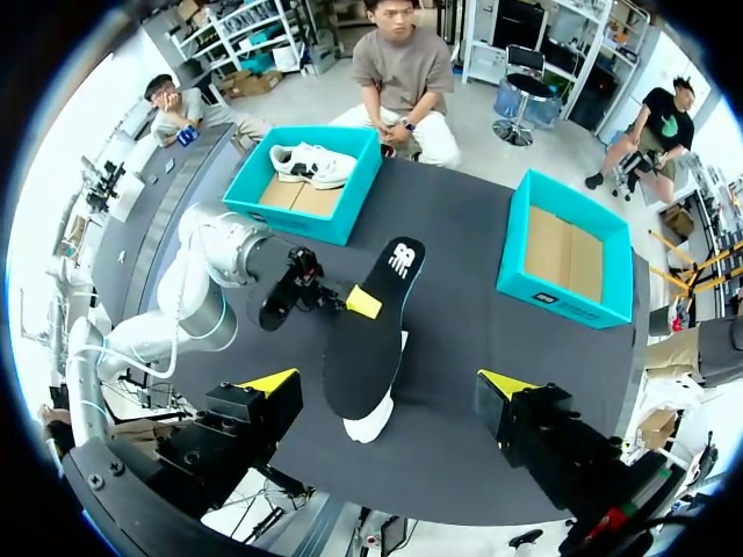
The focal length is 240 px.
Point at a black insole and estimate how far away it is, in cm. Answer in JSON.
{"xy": [362, 351], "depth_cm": 26.7}
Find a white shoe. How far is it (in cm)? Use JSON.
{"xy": [326, 168], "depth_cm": 60.9}
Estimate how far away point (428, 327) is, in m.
0.56
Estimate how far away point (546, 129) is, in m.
1.68
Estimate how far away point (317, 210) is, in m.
0.65
